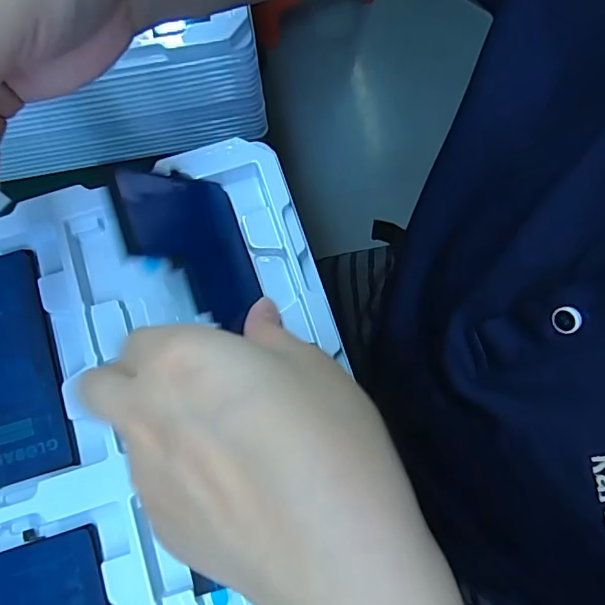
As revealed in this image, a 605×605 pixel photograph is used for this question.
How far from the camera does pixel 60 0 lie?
160 mm

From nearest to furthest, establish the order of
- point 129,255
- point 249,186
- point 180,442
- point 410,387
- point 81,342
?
point 180,442
point 129,255
point 81,342
point 249,186
point 410,387

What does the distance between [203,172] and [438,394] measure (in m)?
0.182

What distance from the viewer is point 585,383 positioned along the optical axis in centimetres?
19.6

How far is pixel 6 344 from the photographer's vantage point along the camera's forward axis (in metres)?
0.217

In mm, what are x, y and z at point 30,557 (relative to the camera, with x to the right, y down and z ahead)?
(-119, 112, 190)

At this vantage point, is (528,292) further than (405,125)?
No

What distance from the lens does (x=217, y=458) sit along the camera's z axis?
12.8 centimetres

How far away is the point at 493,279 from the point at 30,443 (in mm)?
230

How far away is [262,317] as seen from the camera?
0.203 meters

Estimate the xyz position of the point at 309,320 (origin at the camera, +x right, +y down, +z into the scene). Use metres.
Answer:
(0.003, 0.010, 0.218)

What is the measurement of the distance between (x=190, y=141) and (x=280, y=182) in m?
0.207

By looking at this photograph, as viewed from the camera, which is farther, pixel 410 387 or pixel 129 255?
pixel 410 387

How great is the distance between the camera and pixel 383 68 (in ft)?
4.161

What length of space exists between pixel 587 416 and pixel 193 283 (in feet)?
0.574

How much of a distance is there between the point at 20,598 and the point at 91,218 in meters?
0.175

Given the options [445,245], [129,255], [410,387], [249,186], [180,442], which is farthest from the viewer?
[410,387]

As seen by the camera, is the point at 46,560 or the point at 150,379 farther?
the point at 46,560

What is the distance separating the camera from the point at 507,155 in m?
0.250

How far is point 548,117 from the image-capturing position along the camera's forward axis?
22.9 cm

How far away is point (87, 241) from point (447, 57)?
1.335 m

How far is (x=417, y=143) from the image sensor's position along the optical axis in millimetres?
1334

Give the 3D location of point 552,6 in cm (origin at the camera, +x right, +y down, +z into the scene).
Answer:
(10.6, -12.4, 21.7)
